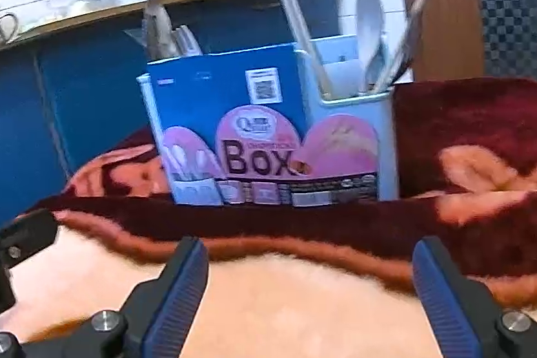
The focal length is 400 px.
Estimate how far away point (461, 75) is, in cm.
142.9
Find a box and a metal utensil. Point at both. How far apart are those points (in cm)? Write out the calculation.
Box: pixel (244, 128), depth ~ 26.7 cm
Metal utensil: pixel (370, 6), depth ~ 27.8 cm
Difference in the image plane ~ 12.7 cm
Depth difference = 27.8 - 26.7 = 1.1 cm
Distance = sqrt(difference in the image plane**2 + depth difference**2) = sqrt(12.7**2 + 1.1**2) = 12.7 cm
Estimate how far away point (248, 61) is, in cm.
25.2
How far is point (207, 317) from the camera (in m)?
0.185
